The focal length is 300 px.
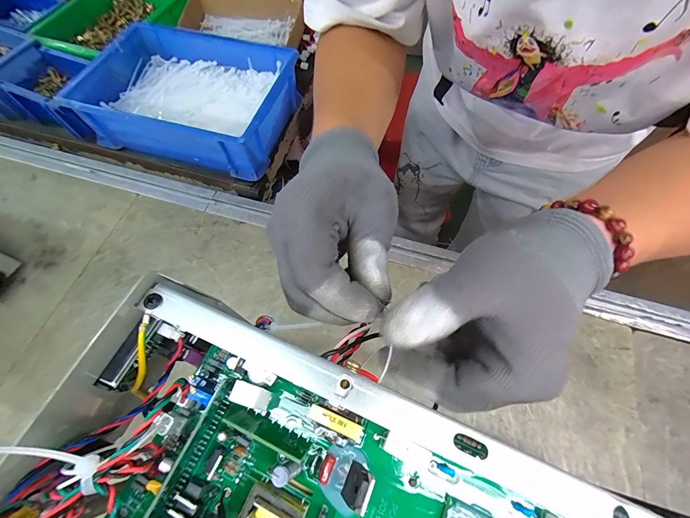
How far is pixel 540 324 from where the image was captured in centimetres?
13.7

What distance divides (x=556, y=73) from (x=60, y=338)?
0.586 metres

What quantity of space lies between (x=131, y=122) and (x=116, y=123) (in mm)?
45

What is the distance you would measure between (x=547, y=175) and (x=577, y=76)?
30.6 cm

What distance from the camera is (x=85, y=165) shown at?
0.500m

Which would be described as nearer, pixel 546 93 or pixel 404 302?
pixel 404 302

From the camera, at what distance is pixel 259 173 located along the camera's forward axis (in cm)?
45.2

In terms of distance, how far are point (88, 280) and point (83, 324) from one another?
0.063 m

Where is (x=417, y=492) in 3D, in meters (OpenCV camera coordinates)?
(0.035, 0.112, 0.146)

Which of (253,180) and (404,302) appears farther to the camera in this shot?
(253,180)

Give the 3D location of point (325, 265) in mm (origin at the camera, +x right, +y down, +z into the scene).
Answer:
(-9, 3, 150)

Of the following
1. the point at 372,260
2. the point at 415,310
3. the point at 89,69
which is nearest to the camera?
the point at 415,310

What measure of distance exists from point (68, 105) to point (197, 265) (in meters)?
0.282

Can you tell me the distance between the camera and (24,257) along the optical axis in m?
0.419

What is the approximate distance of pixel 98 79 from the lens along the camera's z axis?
459 millimetres

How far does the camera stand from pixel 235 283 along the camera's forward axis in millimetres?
403

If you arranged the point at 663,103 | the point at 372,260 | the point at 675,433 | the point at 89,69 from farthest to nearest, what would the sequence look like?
the point at 89,69
the point at 675,433
the point at 663,103
the point at 372,260

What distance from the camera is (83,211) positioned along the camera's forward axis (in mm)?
453

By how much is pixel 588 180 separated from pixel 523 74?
32.2 centimetres

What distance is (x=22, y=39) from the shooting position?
1.611 ft

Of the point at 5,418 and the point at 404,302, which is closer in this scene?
the point at 404,302

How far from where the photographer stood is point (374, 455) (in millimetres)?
153

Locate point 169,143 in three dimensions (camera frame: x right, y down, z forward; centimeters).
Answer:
(-25.5, -16.7, 44.1)
